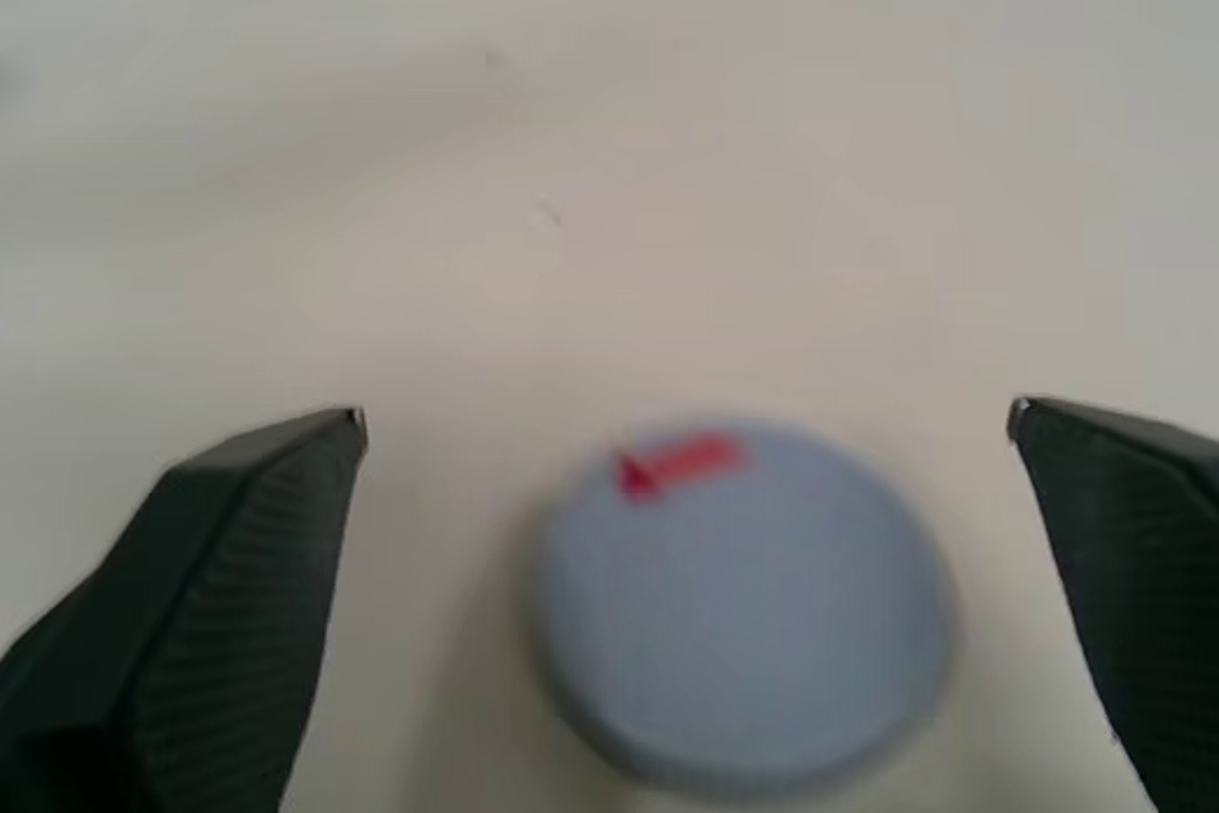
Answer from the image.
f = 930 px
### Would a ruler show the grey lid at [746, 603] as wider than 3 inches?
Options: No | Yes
No

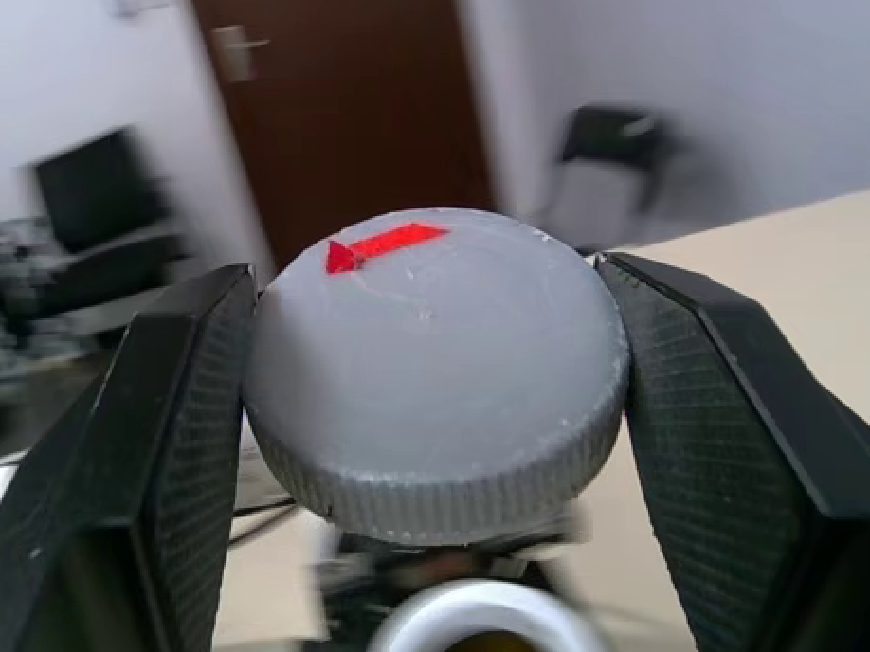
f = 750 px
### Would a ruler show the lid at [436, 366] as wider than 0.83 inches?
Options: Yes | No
Yes

